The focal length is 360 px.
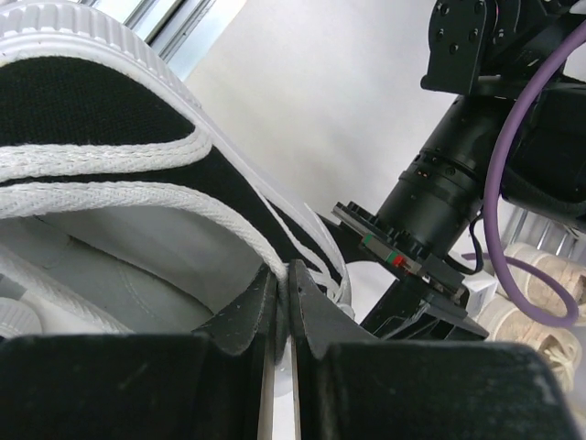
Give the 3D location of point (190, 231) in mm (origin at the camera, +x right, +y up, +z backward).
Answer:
(-43, -4, -152)

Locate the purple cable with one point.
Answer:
(492, 202)

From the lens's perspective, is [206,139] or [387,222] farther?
[387,222]

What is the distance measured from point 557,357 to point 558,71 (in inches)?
16.97

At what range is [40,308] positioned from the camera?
0.294m

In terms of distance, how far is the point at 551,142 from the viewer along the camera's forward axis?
187 millimetres

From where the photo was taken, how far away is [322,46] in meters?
0.356

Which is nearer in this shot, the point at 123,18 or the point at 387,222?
the point at 387,222

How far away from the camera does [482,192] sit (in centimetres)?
22.7

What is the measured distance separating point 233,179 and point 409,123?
355mm

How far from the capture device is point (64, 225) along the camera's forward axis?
0.435ft

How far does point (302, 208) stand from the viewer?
0.545ft

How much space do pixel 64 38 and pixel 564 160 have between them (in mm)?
218

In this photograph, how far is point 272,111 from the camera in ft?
1.139

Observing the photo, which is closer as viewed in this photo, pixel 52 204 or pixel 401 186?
pixel 52 204

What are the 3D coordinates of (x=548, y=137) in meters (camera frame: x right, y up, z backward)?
(0.136, 0.045, -0.188)

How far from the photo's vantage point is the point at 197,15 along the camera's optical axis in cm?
30.2
